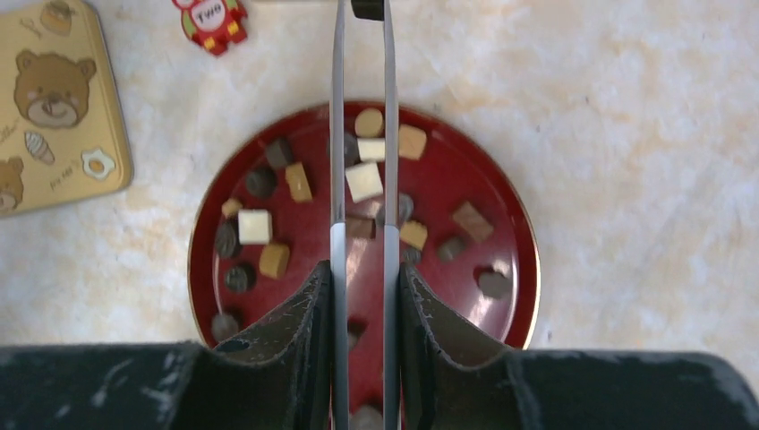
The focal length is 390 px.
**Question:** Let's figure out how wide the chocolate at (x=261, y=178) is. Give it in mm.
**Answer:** 27 mm

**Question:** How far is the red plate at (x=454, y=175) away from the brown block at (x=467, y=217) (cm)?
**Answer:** 4.0 cm

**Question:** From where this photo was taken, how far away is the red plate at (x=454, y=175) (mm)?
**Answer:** 336 mm

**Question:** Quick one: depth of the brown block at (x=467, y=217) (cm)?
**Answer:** 32.1 cm

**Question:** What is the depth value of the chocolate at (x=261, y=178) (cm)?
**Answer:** 33.8 cm

